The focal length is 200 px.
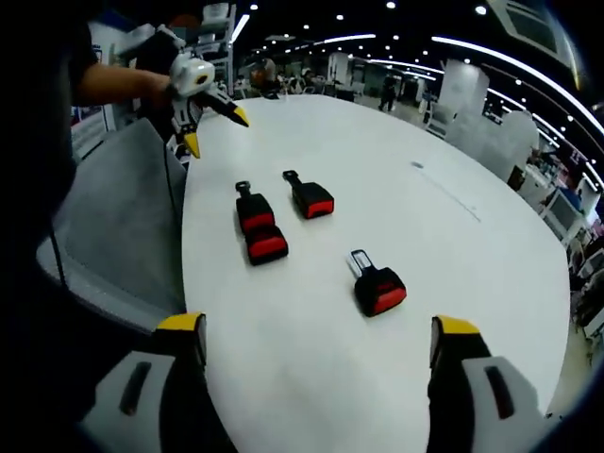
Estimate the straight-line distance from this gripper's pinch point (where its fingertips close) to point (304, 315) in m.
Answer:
0.087

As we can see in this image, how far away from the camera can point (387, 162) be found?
1.678ft

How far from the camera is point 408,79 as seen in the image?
348.1cm

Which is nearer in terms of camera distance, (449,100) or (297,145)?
(297,145)

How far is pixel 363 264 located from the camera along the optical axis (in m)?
0.254

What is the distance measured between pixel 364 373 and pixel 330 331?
0.197 ft

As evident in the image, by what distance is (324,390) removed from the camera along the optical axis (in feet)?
0.485

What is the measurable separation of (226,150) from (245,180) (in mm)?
210

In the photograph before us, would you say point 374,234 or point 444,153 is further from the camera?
point 444,153

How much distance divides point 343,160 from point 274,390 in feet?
1.615

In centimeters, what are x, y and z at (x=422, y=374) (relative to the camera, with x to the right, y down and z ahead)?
(12.6, 15.8, 15.3)

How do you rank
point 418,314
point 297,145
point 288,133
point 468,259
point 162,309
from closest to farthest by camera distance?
1. point 162,309
2. point 418,314
3. point 468,259
4. point 297,145
5. point 288,133

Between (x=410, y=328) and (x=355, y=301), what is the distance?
7.7 centimetres

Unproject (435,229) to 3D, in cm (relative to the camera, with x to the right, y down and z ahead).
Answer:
(23.8, -0.4, 32.1)

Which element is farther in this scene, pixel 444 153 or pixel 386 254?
pixel 444 153

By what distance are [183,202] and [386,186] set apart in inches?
16.90

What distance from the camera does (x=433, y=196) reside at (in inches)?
15.98

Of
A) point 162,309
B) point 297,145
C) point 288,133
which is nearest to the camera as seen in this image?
point 162,309

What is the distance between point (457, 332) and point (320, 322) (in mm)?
153

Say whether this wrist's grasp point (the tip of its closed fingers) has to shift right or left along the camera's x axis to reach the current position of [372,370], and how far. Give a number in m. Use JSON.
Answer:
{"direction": "right", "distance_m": 0.062}

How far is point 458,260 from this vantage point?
271 millimetres

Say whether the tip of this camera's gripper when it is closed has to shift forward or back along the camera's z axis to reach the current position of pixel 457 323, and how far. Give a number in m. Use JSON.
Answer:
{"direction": "back", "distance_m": 0.050}

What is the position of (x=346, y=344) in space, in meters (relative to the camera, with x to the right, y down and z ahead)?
(0.040, 0.119, 0.183)

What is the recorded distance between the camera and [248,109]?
1.021 m

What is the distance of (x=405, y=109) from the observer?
372.9 centimetres

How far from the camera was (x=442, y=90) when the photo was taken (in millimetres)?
2899

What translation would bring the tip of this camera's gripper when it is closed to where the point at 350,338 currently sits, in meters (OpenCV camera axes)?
(0.041, 0.052, 0.063)
